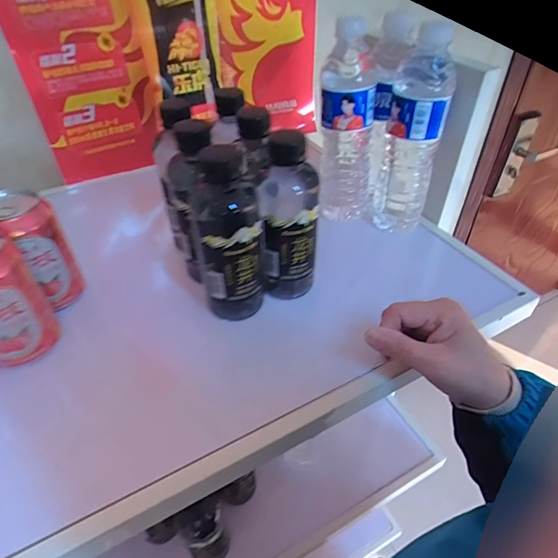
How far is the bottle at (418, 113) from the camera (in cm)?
44.3
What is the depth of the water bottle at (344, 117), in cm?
46.4
